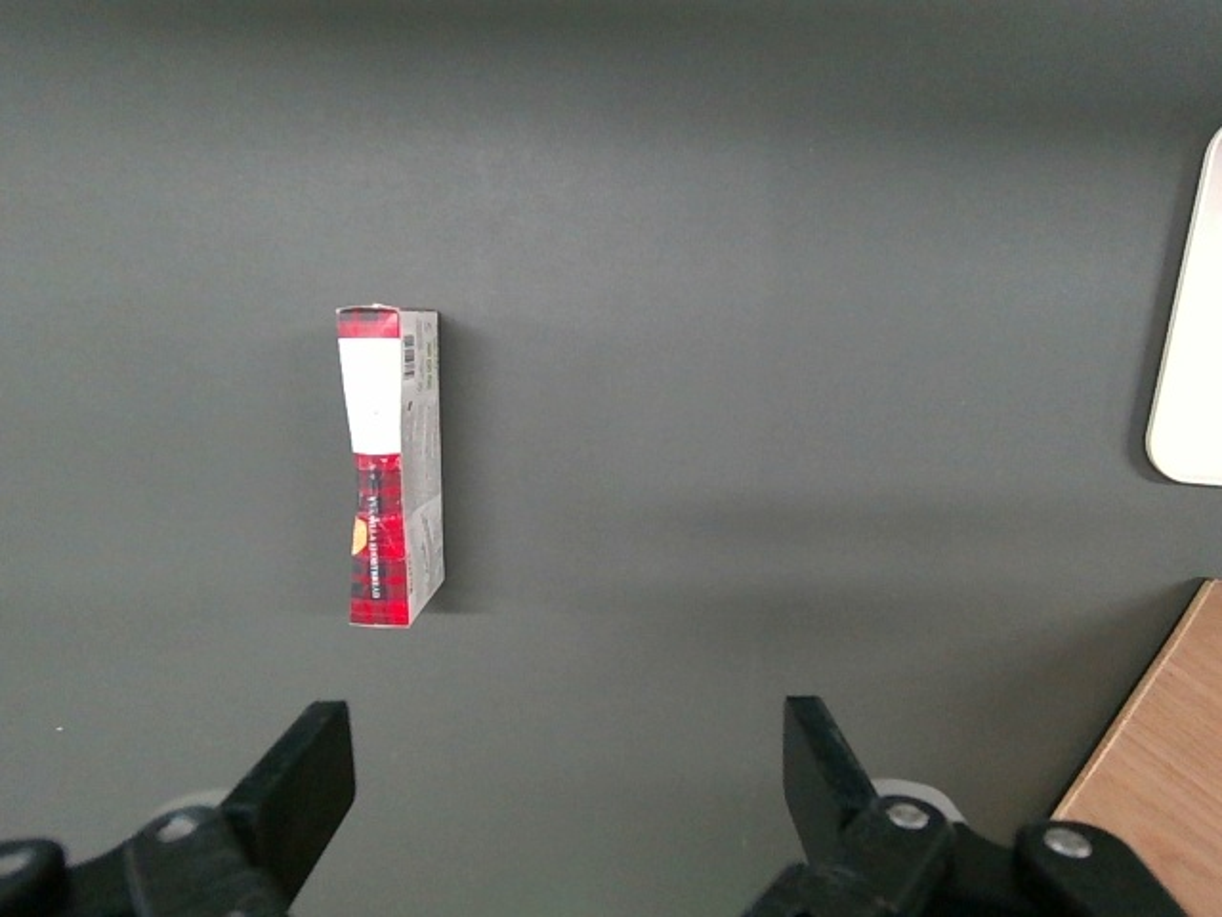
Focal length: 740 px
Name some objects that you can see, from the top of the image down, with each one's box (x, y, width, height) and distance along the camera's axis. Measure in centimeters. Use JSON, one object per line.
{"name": "red and white box", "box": [338, 306, 107, 321], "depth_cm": 44.2}
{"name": "brown wooden board", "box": [1054, 581, 168, 336], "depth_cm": 51.2}

